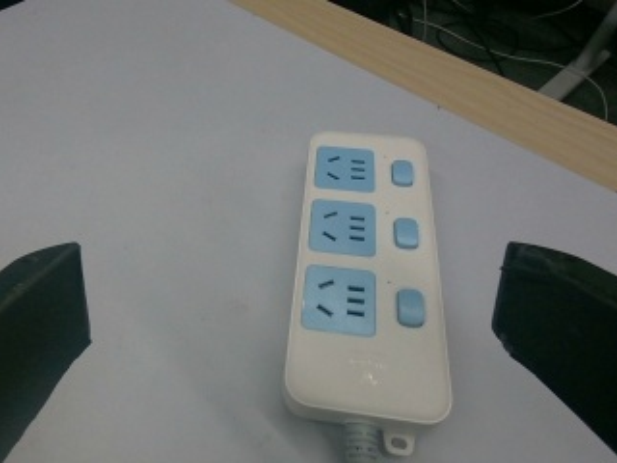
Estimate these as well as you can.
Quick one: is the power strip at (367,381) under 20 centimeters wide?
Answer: yes
